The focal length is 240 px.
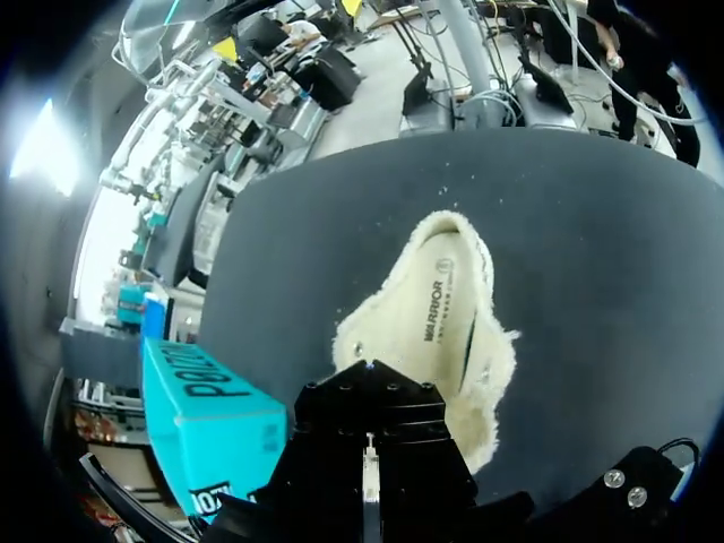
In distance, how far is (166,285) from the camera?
942 millimetres

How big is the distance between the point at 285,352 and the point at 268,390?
0.075 metres

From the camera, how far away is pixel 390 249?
264 mm

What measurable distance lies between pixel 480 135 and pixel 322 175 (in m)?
0.253

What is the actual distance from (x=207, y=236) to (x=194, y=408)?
2626 millimetres

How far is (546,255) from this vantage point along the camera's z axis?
0.176 m

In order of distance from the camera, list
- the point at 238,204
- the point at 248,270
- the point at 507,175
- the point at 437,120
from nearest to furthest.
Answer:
the point at 507,175, the point at 248,270, the point at 238,204, the point at 437,120

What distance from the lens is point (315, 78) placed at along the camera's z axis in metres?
1.428

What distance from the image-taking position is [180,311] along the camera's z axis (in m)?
0.930

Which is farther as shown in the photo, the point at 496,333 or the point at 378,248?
the point at 378,248

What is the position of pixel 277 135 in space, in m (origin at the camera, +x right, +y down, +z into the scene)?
(-0.736, -1.150, 1.573)

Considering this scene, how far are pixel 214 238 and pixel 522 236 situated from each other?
9.239 feet

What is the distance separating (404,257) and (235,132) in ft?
12.950

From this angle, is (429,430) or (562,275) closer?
(429,430)

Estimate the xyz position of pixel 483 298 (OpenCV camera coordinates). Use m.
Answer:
(0.074, 0.013, 0.142)

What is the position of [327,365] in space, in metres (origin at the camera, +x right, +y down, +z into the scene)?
(-0.049, 0.104, 0.268)

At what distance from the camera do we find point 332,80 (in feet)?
4.770

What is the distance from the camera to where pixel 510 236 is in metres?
0.198

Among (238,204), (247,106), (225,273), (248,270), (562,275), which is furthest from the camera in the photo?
(247,106)

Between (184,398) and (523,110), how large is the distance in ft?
4.156

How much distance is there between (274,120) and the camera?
1461 millimetres

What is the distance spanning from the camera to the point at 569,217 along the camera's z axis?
16.8 cm

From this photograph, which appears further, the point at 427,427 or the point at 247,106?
the point at 247,106
